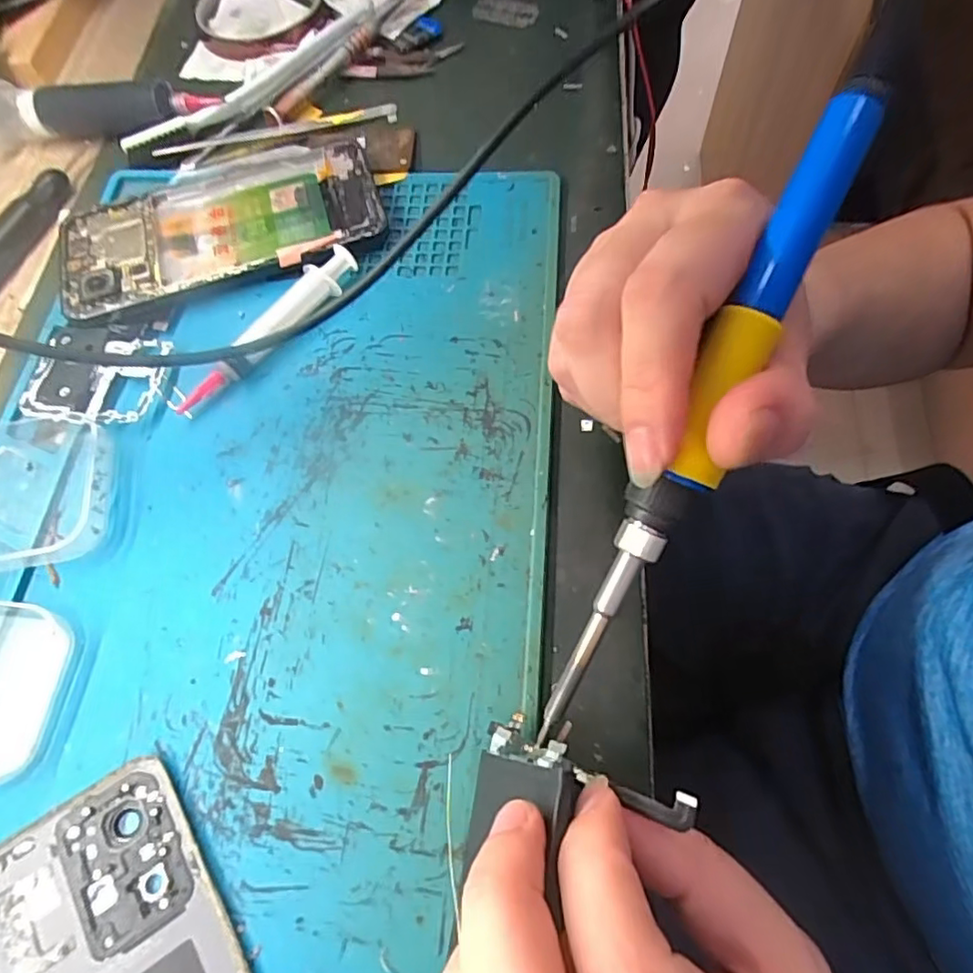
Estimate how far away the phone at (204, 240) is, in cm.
30.4
